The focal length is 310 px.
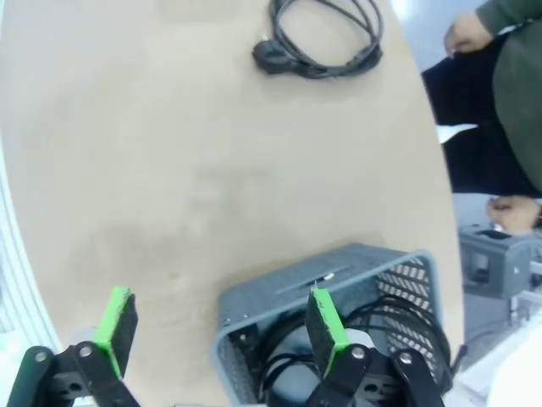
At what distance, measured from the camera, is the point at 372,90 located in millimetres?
387

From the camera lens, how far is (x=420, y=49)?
4.207ft

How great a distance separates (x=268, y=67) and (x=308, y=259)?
233 millimetres

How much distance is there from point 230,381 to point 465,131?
30.03 inches

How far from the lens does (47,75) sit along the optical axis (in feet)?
0.950

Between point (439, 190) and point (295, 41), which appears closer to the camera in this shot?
point (295, 41)

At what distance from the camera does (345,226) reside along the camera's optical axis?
1.263 ft

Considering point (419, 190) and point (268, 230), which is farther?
point (419, 190)

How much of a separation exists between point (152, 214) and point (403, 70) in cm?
39.9

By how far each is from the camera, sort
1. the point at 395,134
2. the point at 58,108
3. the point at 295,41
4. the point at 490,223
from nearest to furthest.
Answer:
the point at 58,108, the point at 295,41, the point at 395,134, the point at 490,223

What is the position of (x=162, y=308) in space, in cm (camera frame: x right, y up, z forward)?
(-12.9, -11.4, 33.8)

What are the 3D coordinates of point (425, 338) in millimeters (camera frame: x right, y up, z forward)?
(175, -144, 300)

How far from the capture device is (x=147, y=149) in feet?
1.073

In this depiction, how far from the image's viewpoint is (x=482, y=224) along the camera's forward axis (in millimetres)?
1455

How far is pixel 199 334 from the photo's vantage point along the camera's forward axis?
1.146 ft

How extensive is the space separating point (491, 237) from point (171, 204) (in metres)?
1.477

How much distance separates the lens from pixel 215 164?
1.134 ft

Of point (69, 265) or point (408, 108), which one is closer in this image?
point (69, 265)

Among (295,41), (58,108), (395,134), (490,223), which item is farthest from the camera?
(490,223)

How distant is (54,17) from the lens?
0.283 metres

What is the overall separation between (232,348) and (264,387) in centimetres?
5.9

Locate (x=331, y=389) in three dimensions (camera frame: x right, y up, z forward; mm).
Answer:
(16, -47, 71)

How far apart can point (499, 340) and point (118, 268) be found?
90.17 inches
